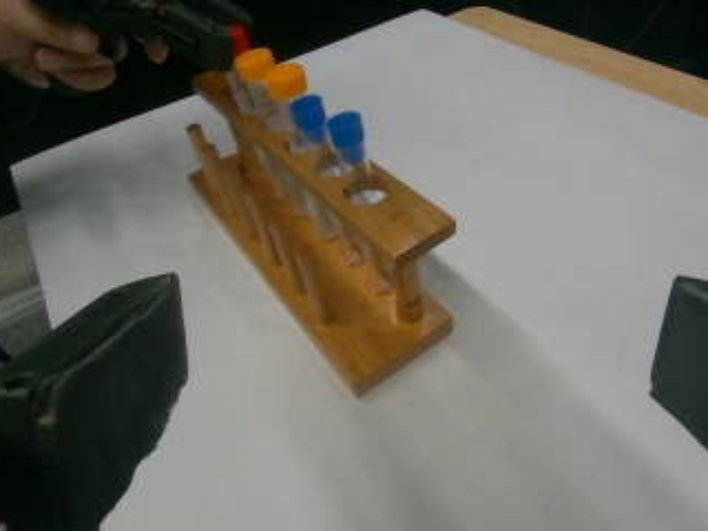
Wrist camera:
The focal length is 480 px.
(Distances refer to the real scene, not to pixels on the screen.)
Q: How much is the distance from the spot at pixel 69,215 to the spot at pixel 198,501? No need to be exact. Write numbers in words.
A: twenty-eight centimetres
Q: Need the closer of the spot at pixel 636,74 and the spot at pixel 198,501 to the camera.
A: the spot at pixel 198,501
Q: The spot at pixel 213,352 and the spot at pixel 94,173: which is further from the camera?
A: the spot at pixel 94,173
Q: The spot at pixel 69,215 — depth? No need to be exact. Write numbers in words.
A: forty centimetres
